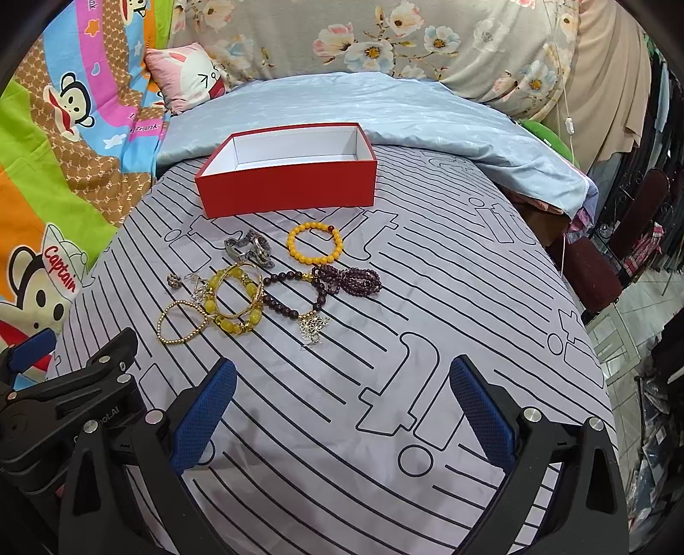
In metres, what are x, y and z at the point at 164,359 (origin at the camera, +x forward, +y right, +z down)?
(0.196, -0.164, 0.066)

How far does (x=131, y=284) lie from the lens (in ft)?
0.811

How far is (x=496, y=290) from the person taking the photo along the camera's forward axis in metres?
0.249

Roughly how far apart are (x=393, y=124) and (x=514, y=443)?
0.594m

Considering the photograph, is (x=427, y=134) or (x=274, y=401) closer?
(x=274, y=401)

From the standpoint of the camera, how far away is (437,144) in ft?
1.529

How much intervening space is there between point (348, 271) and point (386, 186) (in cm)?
17.9

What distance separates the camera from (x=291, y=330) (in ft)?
0.732

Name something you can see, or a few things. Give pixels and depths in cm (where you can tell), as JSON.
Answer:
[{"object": "gold bead bracelet", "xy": [182, 322]}, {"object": "small brooch", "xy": [172, 280], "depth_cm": 24.4}, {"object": "silver watch", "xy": [250, 250], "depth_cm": 27.1}, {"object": "orange bead bracelet", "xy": [315, 244]}, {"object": "gold bangle", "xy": [237, 299]}, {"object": "floral pillow", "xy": [384, 38]}]

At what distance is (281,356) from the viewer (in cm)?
20.6

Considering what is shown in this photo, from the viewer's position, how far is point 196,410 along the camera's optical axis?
72 millimetres

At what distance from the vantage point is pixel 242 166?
421 mm

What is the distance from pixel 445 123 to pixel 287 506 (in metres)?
0.763

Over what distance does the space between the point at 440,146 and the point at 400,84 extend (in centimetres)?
68.7

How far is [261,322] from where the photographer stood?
0.227m

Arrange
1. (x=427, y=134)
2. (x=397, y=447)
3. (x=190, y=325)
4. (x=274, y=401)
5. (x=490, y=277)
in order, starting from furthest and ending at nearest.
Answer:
(x=427, y=134)
(x=490, y=277)
(x=190, y=325)
(x=274, y=401)
(x=397, y=447)

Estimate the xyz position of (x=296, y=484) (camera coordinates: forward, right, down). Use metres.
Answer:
(0.142, -0.032, 0.134)

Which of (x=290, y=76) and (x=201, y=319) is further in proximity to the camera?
(x=290, y=76)
